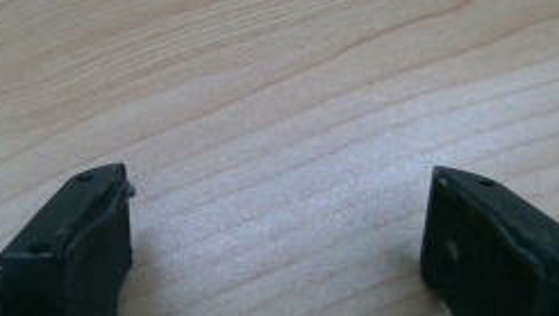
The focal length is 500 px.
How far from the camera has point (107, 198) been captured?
80mm

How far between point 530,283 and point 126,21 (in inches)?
4.70

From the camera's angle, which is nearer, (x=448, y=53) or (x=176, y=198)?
(x=176, y=198)

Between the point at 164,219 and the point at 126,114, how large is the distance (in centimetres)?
3.1

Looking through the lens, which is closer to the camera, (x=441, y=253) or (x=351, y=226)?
(x=441, y=253)

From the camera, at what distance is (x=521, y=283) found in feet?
0.23

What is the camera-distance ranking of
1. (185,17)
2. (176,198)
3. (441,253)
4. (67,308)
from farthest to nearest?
1. (185,17)
2. (176,198)
3. (441,253)
4. (67,308)

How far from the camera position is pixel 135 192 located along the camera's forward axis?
4.39 inches

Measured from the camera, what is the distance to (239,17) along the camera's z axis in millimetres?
144

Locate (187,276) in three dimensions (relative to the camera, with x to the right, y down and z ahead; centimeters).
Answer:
(-2.0, 2.5, 10.3)

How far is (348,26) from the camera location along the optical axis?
14.6 centimetres

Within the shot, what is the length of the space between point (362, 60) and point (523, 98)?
4.3 centimetres

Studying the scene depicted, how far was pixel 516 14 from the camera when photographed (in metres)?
0.15

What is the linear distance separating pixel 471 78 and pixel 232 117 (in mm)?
65

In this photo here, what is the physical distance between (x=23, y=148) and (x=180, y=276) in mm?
51

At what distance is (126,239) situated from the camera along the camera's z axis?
85 mm

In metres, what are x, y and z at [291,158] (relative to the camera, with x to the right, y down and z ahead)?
(0.003, 0.000, 0.121)

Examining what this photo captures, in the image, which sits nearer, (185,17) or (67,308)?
(67,308)

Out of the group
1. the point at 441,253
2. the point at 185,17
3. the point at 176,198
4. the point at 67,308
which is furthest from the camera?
the point at 185,17

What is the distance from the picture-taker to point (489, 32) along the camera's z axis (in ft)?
0.49

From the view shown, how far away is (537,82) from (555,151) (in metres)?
0.02

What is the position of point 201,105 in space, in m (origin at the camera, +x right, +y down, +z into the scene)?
(-0.020, -0.013, 0.127)

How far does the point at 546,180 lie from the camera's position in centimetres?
12.3
